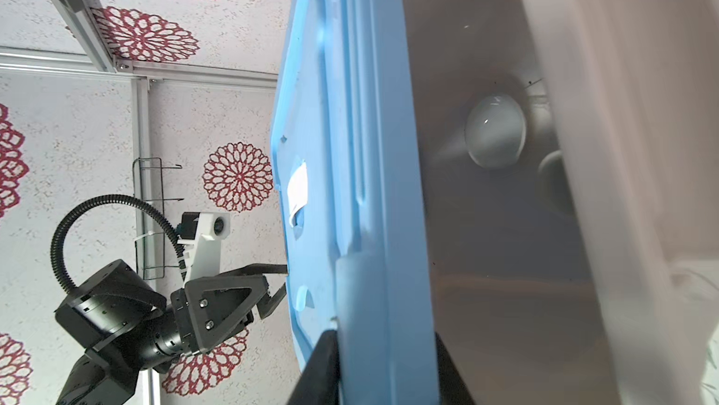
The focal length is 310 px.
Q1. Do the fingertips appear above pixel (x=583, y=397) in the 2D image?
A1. yes

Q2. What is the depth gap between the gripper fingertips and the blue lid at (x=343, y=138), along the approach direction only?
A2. 2.0 cm

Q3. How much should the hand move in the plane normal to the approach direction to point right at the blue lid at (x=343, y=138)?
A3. 0.9 cm left, then 5.6 cm up

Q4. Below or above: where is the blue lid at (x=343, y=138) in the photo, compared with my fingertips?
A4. above

